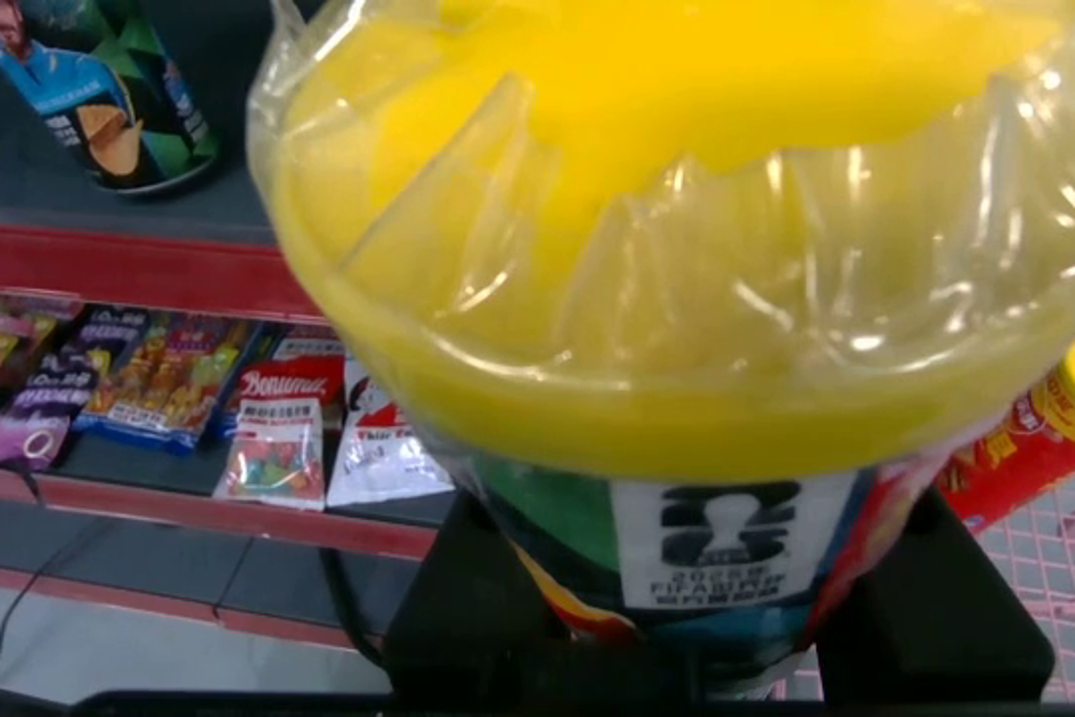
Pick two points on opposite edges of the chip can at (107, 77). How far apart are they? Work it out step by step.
True size ≈ 6.1 cm
Opposite edges: (43, 119), (160, 44)
Size in pixels = sqrt((160 - 43)^2 + (119 - 44)^2) = 139 px
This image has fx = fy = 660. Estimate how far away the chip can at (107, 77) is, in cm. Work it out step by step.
Depth = focal length * true size / size in pixels = 660 * 6.1 / 139 = 29.0 cm
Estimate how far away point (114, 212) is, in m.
0.342
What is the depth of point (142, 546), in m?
1.098
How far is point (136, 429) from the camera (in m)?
0.724
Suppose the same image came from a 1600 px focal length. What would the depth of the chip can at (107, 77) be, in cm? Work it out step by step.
Depth = focal length * true size / size in pixels = 1600 * 6.1 / 139 = 70.2 cm
